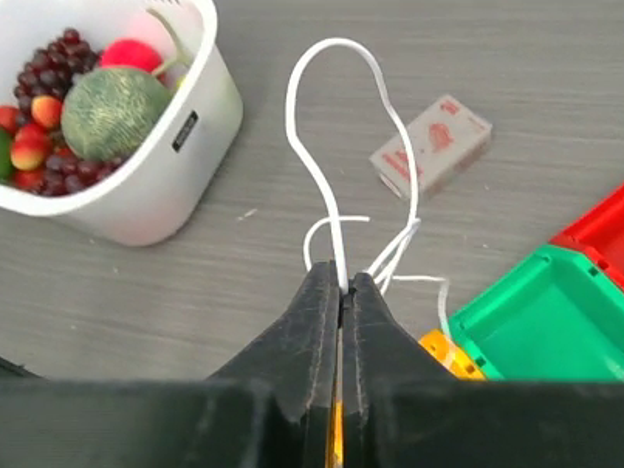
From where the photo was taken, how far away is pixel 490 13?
0.691 metres

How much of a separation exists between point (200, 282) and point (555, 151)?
0.388 metres

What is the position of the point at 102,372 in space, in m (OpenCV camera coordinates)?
(-0.211, 0.140, 0.634)

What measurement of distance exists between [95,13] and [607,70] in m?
0.601

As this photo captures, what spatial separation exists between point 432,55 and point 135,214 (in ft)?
1.229

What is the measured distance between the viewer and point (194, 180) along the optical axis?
0.657m

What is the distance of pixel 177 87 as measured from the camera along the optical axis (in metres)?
0.700

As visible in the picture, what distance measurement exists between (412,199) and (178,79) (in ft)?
1.105

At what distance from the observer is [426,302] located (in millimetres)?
564

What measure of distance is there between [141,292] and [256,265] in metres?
0.130

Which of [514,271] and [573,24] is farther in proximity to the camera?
[573,24]

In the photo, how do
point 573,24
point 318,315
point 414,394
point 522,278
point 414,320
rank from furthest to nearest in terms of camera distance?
point 573,24, point 414,320, point 522,278, point 318,315, point 414,394

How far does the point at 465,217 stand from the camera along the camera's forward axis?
0.589 meters

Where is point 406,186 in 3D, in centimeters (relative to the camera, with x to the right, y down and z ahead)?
(9.4, -4.7, 59.5)

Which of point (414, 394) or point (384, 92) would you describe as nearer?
point (414, 394)

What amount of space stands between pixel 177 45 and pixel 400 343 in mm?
683

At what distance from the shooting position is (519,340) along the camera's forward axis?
520mm

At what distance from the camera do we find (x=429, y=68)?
68.1cm

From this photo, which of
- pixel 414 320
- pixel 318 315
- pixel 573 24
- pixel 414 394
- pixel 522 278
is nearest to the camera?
pixel 414 394

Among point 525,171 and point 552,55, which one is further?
point 552,55

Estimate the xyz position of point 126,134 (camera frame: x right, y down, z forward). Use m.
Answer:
(-0.192, -0.104, 0.637)

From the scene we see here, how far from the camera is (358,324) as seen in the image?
10.7 cm

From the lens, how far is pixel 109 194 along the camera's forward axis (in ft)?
1.808
